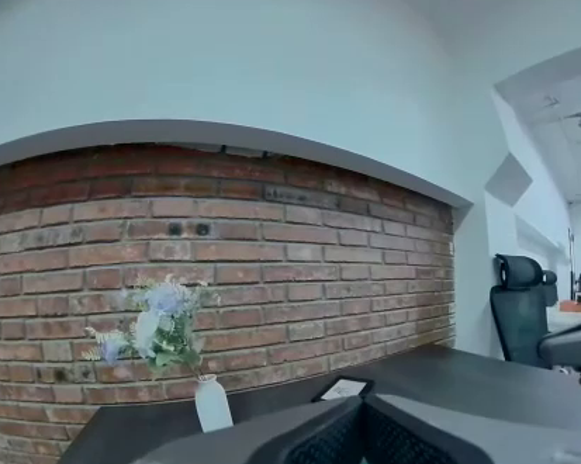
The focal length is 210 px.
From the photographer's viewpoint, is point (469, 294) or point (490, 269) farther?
point (469, 294)

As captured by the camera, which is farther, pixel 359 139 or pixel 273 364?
pixel 359 139

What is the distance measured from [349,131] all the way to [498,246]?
84.1 centimetres

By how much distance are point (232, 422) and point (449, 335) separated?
3.166ft

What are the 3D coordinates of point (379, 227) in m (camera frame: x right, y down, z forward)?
(0.314, -0.028, 0.734)

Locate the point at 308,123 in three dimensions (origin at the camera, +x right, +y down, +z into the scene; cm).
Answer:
(3.7, -29.7, 58.4)

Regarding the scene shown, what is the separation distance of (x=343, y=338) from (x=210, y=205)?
0.55 m

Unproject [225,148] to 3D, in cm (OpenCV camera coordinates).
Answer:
(-18.9, -24.1, 64.3)

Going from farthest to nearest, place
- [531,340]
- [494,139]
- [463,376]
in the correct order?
1. [494,139]
2. [531,340]
3. [463,376]

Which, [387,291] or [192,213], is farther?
[387,291]

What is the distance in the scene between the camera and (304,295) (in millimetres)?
605

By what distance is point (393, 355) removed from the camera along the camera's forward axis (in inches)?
24.54

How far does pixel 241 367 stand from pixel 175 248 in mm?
354

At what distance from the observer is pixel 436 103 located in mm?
829

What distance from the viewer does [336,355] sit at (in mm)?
580

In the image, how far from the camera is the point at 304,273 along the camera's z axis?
62.2 centimetres

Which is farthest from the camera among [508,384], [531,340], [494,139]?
[494,139]

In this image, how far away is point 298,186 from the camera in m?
0.68

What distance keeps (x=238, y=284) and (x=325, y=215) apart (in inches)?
13.12

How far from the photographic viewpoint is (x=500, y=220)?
73.2cm

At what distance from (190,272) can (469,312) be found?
1.10 m

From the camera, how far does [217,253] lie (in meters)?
0.58

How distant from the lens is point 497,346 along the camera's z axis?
0.54m
